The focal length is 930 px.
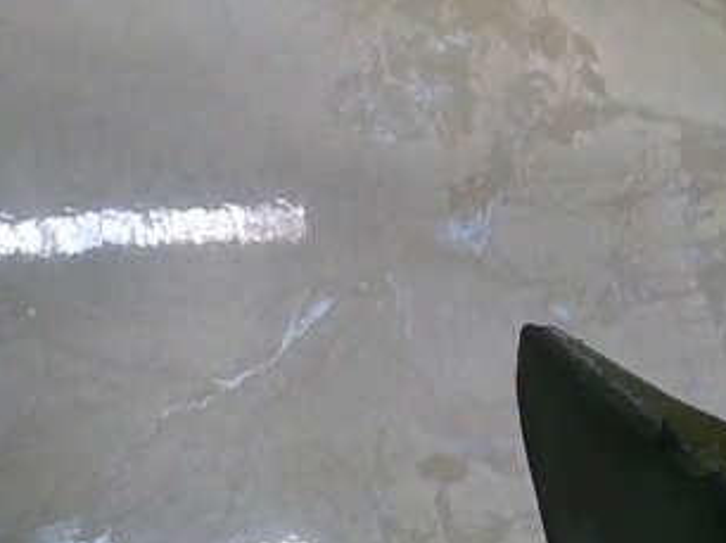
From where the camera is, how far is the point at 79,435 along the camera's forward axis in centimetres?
23.9

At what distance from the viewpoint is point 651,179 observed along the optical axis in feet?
1.201

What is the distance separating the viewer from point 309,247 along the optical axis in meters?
0.283

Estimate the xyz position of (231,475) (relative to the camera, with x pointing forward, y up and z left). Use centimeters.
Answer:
(26.0, -5.6, 3.7)

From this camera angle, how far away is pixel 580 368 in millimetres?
123

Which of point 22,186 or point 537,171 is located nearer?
point 22,186

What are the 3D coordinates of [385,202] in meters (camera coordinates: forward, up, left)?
(0.300, 0.023, -0.007)

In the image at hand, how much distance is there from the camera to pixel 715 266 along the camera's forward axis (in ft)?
1.241

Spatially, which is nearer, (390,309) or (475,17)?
(390,309)

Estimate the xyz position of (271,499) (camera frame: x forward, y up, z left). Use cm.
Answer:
(26.5, -6.4, 2.6)

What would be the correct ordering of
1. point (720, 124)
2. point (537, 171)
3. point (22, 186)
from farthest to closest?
point (720, 124)
point (537, 171)
point (22, 186)

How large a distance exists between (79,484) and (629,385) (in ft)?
0.542

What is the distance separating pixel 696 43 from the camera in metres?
0.395

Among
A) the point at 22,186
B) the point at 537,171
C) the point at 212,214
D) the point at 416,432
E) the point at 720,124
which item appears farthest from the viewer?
the point at 720,124

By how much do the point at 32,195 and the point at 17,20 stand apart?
0.050 metres

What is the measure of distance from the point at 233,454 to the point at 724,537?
0.192 meters

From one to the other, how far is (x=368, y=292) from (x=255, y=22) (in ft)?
0.301

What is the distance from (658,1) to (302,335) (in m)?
0.222

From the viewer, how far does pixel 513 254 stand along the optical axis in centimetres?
32.5

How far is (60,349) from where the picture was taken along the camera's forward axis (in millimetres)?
239

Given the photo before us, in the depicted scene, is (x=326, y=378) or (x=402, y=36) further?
(x=402, y=36)

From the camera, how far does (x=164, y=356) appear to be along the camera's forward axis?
0.254 m

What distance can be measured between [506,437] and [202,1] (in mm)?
170
